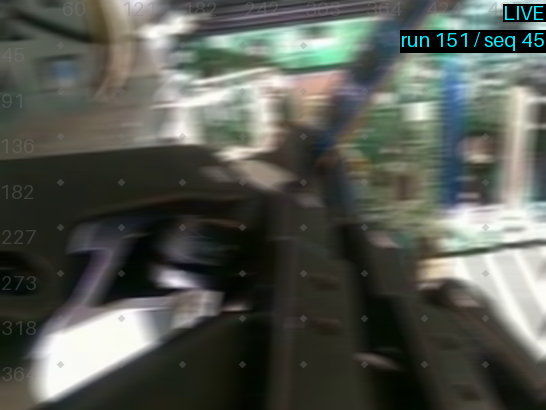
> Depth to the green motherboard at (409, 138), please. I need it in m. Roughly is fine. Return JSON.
{"value_m": 0.38}
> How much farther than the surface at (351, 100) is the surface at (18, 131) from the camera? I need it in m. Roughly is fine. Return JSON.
{"value_m": 0.17}
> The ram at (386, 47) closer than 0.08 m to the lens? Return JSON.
{"value": false}
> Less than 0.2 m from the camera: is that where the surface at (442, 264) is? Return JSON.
{"value": false}
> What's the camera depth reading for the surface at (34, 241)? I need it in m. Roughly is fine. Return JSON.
{"value_m": 0.08}
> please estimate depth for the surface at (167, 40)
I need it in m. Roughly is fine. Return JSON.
{"value_m": 0.35}
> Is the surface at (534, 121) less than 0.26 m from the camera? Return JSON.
{"value": false}
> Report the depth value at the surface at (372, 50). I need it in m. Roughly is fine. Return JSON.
{"value_m": 0.15}
